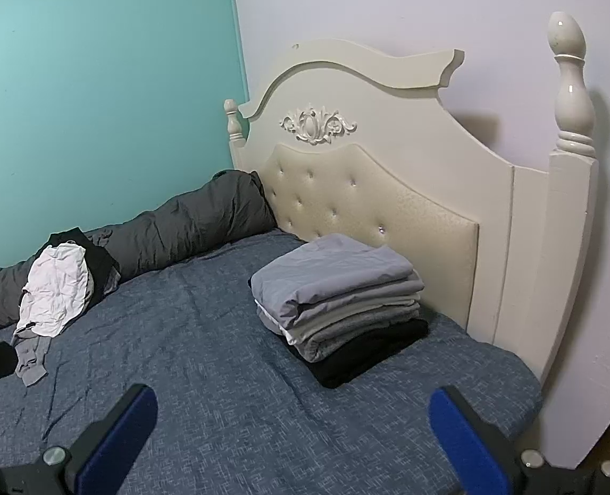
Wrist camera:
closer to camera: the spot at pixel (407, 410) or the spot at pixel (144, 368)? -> The spot at pixel (407, 410)
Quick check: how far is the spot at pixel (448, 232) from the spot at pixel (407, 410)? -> 0.317 m
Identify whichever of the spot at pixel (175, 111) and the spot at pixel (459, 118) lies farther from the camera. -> The spot at pixel (175, 111)
